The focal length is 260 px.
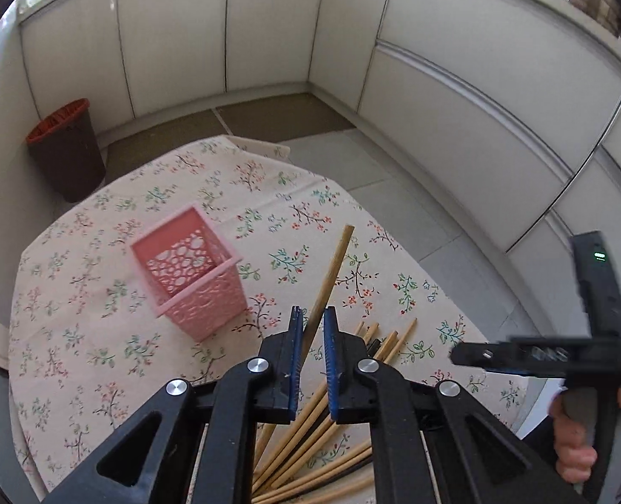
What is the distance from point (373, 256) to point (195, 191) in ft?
0.882

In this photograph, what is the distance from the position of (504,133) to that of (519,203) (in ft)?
0.613

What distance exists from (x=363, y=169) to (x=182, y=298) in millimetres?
807

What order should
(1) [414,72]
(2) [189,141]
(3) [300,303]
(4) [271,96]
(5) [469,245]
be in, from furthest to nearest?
1. (4) [271,96]
2. (2) [189,141]
3. (5) [469,245]
4. (1) [414,72]
5. (3) [300,303]

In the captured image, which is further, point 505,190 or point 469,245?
point 469,245

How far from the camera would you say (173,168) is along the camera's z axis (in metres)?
0.364

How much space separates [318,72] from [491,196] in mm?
912

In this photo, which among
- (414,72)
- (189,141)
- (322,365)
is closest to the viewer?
(322,365)

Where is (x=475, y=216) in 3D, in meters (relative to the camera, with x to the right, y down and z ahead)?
(0.492, -0.106, 0.667)

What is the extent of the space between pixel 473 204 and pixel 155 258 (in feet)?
2.566

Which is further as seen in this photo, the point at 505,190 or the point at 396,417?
the point at 505,190

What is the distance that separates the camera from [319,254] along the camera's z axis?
32.5cm

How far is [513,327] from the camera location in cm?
58.5

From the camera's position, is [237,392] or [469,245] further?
[469,245]

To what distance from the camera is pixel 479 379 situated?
249mm

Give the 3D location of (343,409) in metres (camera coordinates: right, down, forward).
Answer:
(0.009, 0.042, 0.061)

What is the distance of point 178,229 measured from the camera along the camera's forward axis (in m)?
0.214

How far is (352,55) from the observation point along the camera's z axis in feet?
2.589

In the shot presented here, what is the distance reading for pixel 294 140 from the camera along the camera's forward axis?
35.87 inches

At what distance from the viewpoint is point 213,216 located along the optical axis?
33.8 centimetres

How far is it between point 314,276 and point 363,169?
2.160 feet

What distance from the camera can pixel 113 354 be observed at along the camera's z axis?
8.52 inches

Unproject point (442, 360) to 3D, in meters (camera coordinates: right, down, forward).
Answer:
(0.154, 0.128, 0.262)
